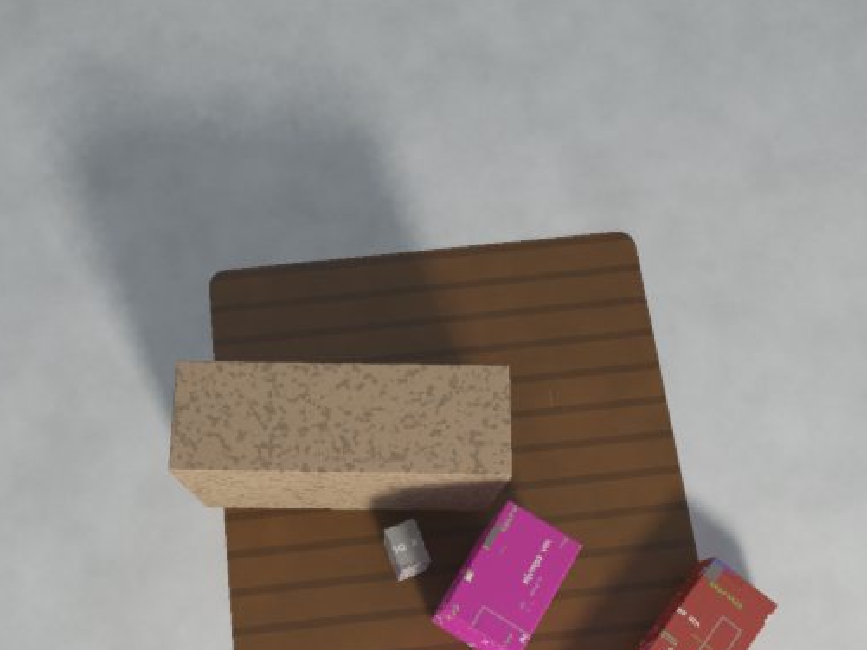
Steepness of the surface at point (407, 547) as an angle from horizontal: 0 deg
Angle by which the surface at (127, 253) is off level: 0 deg
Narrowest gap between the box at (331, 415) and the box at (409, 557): 17 mm
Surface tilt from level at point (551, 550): 0 deg
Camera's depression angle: 69 deg
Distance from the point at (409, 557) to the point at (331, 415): 116 mm
